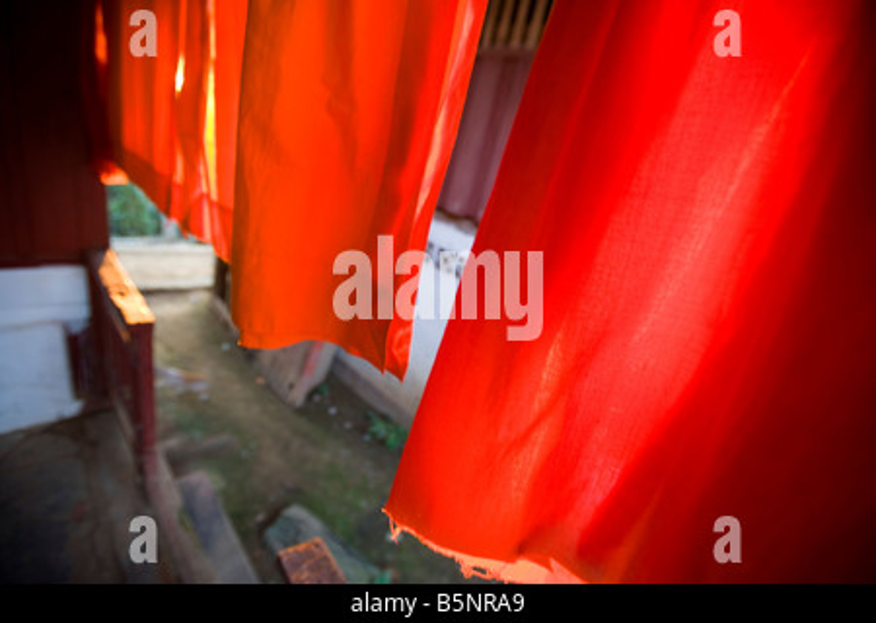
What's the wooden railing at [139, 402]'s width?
Roughly 0.13 meters
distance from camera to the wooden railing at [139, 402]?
Roughly 1.57 meters
